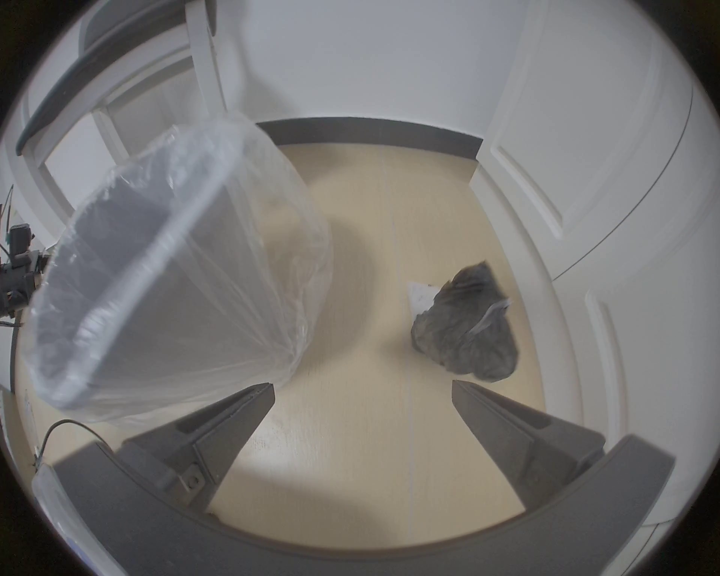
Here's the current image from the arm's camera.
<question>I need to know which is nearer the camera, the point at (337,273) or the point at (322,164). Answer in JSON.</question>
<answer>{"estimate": "point at (337,273)"}</answer>
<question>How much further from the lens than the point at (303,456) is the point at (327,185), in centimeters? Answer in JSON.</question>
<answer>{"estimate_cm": 25.2}</answer>
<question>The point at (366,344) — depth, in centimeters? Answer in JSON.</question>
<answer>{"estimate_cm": 28.0}</answer>
